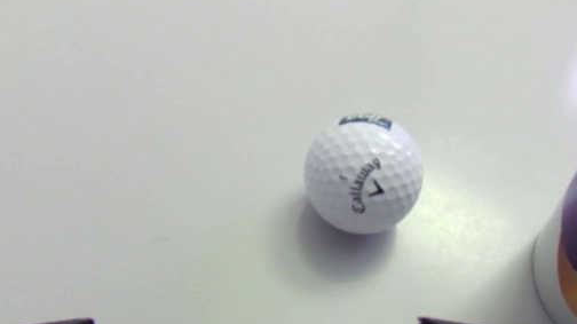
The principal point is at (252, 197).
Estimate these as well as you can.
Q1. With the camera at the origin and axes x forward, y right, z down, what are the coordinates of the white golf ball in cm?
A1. (16.7, 3.6, -1.2)

